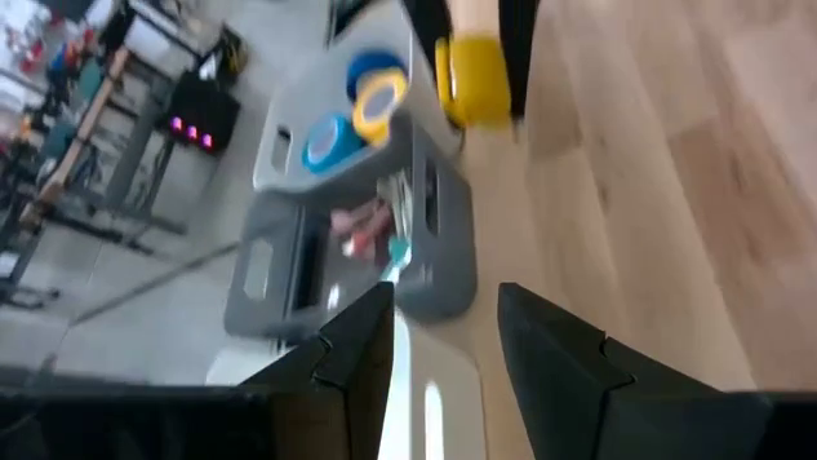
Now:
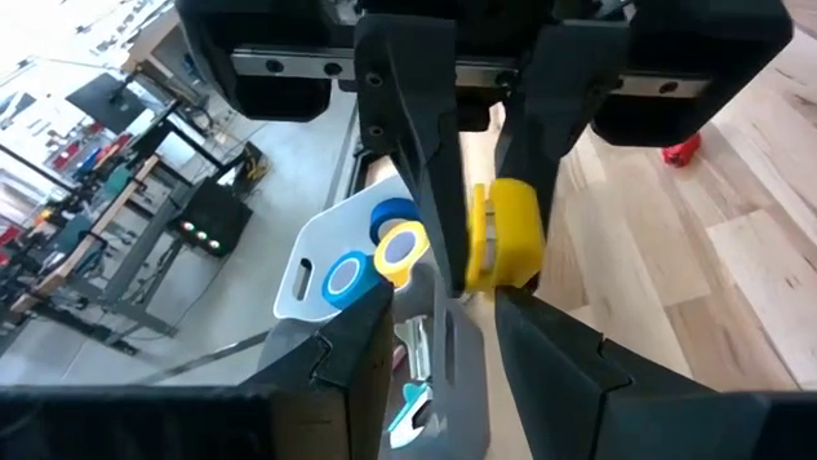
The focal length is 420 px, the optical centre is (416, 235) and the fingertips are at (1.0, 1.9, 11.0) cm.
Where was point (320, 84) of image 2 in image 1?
out of view
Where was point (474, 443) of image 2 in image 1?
[460, 289]
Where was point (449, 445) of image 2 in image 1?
[435, 292]
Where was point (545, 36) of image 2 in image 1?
out of view
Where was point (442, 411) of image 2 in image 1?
[427, 260]
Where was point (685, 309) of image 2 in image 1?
[689, 137]
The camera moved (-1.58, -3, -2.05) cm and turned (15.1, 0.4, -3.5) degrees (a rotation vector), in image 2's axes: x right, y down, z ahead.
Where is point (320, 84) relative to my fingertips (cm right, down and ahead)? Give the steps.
Same point in image 1: out of view, so can't triangulate
Estimated depth: about 16.8 cm
Right of the camera = (x - centre x) * depth / focal length = (320 - 416) * 16.8 / 420 = -3.8 cm
Down from the camera = (y - centre y) * depth / focal length = (84 - 235) * 16.8 / 420 = -6.0 cm
From the fingertips = (right, down, depth) - fingertips = (-3.8, -6.0, 16.8) - (1.0, 1.9, 11.0) = (-4.8, -7.9, 5.8) cm
Between the fingers? no
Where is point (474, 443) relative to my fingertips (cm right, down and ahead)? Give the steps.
Same point in image 1: (460, 289)
Lens distortion: small
Corrected for the turn = (460, 289) rotated by (-15.1, -0.4, 3.5) degrees = (453, 411)
Parallax in y = 411 - 443 = -32 px
Pixels from centre = 411 - 235 = 176 px
Depth = (focal length * move down - pixels from centre * move ahead) / parallax = (420 * (-3) - 176 * (-2.05)) / (-32) = (-1260 - (-360.8)) / (-32) = -899.2 / (-32) = 28.1 cm
Right of the camera: about 3.9 cm
Down from the camera: about 14.1 cm
From the fingertips = (right, down, depth) - fingertips = (3.9, 14.1, 28.1) - (1.0, 1.9, 11.0) = (2.9, 12.2, 17.1) cm
Between the fingers? no
